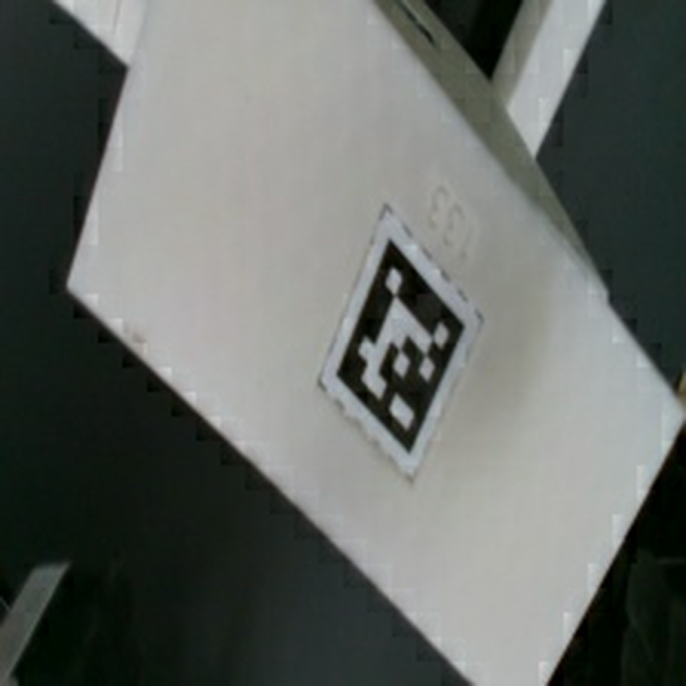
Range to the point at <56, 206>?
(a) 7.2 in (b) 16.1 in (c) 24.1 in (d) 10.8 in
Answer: d
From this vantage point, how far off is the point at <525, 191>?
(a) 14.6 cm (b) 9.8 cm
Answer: b
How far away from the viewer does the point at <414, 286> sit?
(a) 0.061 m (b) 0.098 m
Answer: b
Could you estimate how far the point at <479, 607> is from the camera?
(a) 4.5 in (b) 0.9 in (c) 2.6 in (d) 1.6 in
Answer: a
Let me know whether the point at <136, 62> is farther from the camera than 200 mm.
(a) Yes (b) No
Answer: b
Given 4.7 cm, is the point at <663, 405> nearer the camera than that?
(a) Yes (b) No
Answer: b
